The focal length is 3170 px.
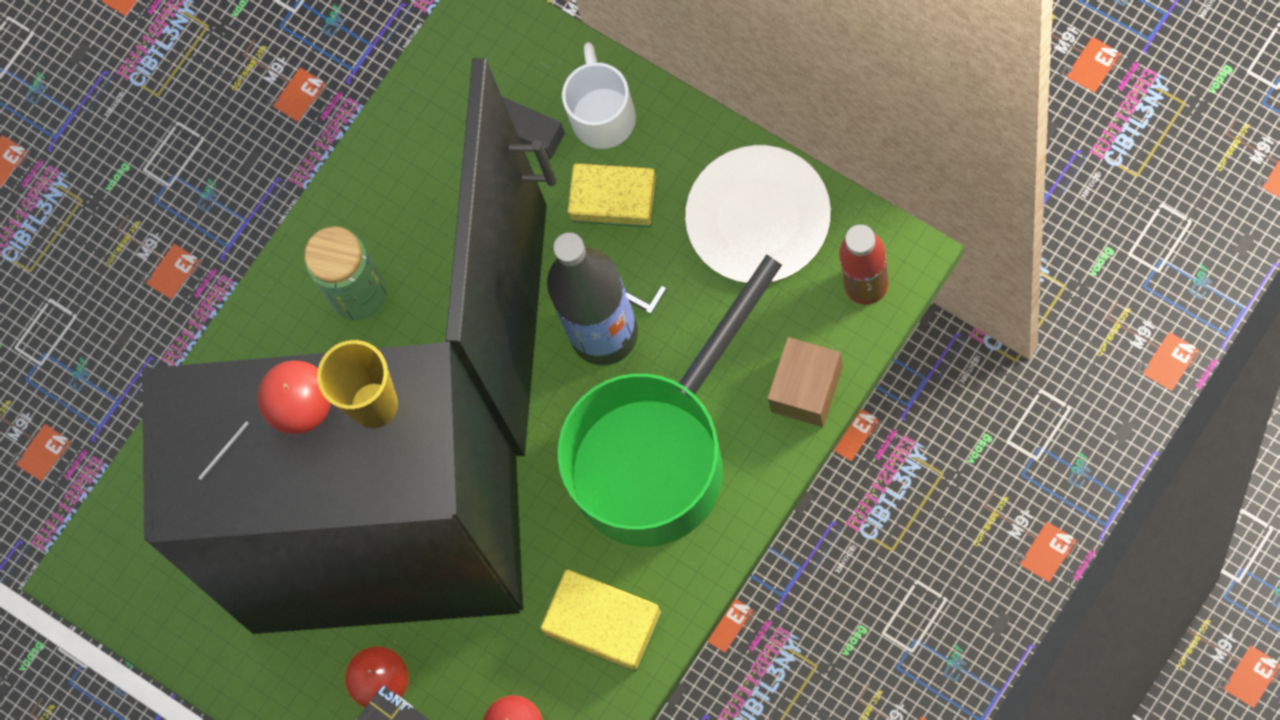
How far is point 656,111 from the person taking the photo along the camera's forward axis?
3.55 m

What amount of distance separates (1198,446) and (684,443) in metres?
0.77

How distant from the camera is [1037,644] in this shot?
4.17m

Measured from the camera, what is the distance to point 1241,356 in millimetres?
2789

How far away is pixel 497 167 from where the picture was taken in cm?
320.3

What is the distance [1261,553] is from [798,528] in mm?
611

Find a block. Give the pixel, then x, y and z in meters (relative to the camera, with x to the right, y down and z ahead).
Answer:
(805, 382), at (0.177, 0.024, 3.388)

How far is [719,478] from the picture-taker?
133.64 inches

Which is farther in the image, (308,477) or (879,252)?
(879,252)

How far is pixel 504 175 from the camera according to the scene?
10.653 ft

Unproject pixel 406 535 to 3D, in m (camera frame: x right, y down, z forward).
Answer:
(-0.224, 0.168, 3.040)

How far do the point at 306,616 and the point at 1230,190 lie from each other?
1580 mm

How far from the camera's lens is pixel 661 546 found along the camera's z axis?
3.41 m

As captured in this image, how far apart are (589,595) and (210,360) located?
0.52 meters

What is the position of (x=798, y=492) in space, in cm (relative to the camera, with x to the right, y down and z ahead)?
(17.1, 14.3, 341.3)

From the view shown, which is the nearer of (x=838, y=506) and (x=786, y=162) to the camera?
(x=786, y=162)

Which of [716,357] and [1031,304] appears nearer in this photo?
[716,357]

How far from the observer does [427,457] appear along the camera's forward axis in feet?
9.86
